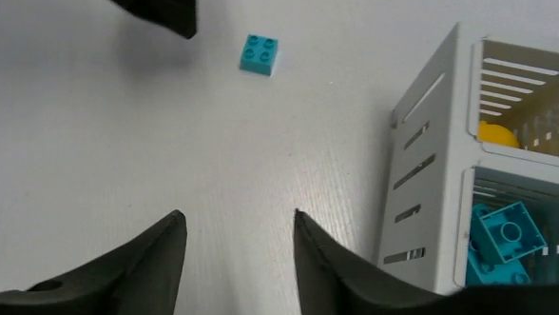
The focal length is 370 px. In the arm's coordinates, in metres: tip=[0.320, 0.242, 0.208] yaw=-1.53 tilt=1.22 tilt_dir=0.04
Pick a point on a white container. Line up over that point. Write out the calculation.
White container: pixel (496, 77)
Spot straight below the gripper: (247, 268)
Error right in the image: about 0.185 m
Error up in the image: about 0.129 m
Image right, in the arm's axes = (cos(yaw), sin(yaw)) = (cos(-1.53), sin(-1.53)) = (0.041, -0.999)
Image up, in the arm's axes = (-sin(yaw), cos(yaw)) = (0.999, 0.041)
Move = error right * image right + error up * image up = 0.185 * (0.041, -0.999) + 0.129 * (0.999, 0.041) = (0.136, -0.180) m
Goal = tip + move = (0.320, 0.242) + (0.136, -0.180) = (0.456, 0.062) m
Distance to move = sqrt(0.136^2 + (-0.180)^2) = 0.226 m
Lined up to begin with (within 0.02 m)? 0.226 >= 0.02, so no
